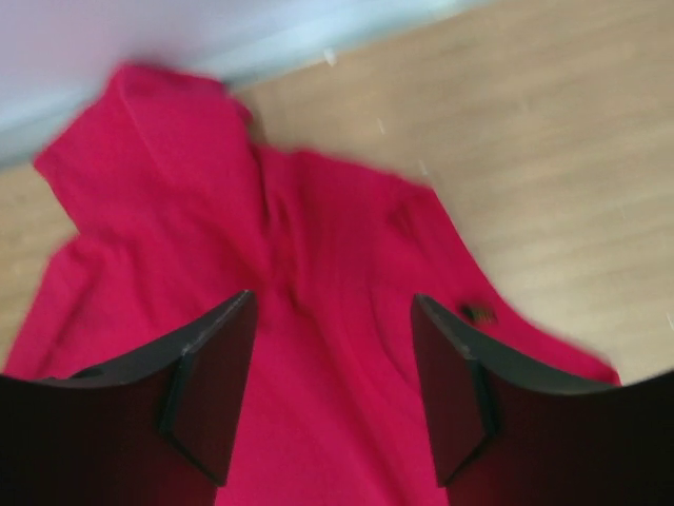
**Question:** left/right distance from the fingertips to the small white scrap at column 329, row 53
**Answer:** Left: 0.4cm.

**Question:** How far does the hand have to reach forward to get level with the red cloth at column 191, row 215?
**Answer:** Approximately 11.5cm.

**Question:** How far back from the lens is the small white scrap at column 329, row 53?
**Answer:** Approximately 26.5cm.

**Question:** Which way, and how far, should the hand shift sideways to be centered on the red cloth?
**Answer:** Left: 9.7cm.

